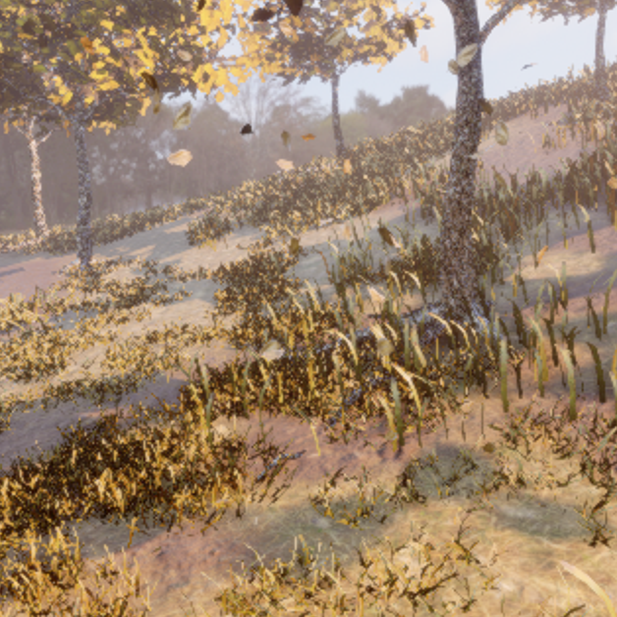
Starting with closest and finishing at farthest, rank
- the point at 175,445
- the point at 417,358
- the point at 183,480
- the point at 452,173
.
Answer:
the point at 183,480 → the point at 175,445 → the point at 417,358 → the point at 452,173

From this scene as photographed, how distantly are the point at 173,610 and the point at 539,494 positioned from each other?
4.22 meters

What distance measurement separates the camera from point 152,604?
20.6ft

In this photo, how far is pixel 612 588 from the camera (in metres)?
5.79

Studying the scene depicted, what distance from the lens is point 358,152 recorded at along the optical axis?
38.1 meters

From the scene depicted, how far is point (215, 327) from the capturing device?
50.8 feet

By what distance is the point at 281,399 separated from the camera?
10.3 meters

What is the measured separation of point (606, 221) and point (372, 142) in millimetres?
24100

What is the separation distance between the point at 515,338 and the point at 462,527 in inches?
210

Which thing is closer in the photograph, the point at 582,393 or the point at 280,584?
the point at 280,584

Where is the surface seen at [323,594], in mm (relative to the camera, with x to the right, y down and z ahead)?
(125, 2893, 6150)

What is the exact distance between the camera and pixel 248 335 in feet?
46.9

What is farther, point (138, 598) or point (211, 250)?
point (211, 250)

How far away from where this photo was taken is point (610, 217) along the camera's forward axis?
17274mm

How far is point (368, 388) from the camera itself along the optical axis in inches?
385

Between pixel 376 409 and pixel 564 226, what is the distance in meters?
10.2

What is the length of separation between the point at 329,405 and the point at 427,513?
11.3 feet

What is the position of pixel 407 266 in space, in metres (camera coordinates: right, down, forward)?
(2.47, -1.01, 17.27)

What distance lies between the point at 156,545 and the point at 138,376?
21.0 feet

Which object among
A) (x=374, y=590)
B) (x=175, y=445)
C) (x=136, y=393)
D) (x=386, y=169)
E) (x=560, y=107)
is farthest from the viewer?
(x=560, y=107)

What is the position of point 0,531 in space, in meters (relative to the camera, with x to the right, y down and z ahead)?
(-4.31, 3.13, 8.04)

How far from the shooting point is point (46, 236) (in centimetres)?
4461

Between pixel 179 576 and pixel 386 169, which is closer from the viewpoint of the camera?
pixel 179 576
